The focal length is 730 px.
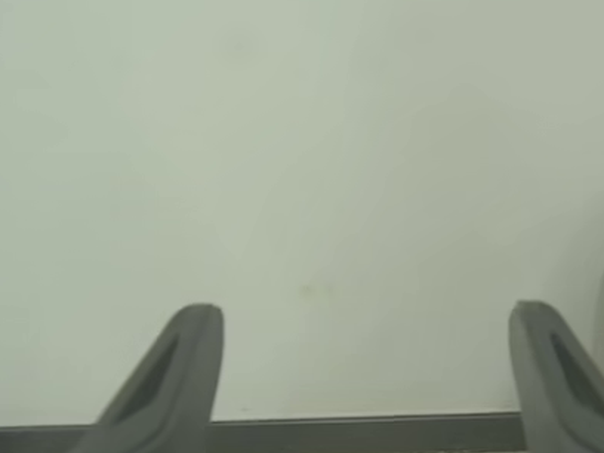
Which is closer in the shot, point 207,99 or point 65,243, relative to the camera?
point 207,99

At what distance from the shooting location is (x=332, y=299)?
0.653 metres

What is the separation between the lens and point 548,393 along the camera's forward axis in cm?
8.4

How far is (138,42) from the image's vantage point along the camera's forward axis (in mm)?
581

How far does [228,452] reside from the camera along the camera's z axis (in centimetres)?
77.7

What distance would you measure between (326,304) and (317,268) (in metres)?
0.039

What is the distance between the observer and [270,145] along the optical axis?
0.595m

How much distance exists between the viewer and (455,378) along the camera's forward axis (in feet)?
2.186

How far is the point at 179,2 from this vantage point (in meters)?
0.557

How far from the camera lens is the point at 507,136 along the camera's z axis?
54.1 cm

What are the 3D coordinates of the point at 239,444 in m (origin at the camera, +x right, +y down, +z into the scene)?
(-0.068, 0.235, 0.770)

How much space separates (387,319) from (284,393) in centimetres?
14.7

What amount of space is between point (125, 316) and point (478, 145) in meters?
0.381

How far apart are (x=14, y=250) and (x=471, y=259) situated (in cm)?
42.5

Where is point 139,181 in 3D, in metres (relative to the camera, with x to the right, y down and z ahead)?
(-0.135, -0.037, 0.642)

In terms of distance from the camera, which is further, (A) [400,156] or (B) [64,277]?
(B) [64,277]

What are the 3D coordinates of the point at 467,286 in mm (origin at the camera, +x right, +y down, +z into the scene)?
(144, 51, 613)

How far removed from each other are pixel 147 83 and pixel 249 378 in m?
0.300

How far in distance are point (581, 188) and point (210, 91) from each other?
11.69 inches

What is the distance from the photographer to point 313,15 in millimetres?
536

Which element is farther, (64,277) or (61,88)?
(64,277)
